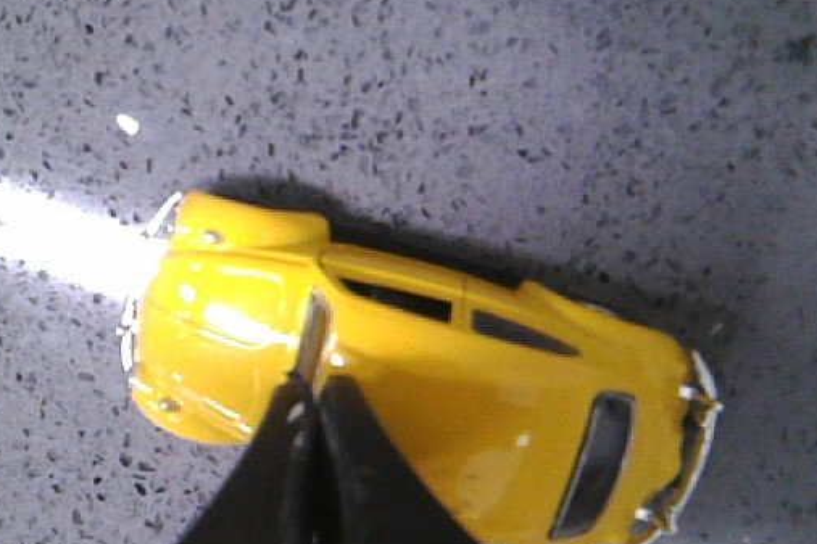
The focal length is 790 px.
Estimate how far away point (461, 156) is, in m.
0.162
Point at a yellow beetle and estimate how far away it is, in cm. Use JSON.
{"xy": [555, 419], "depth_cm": 13.0}
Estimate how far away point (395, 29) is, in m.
0.161
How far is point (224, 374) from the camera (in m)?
0.139
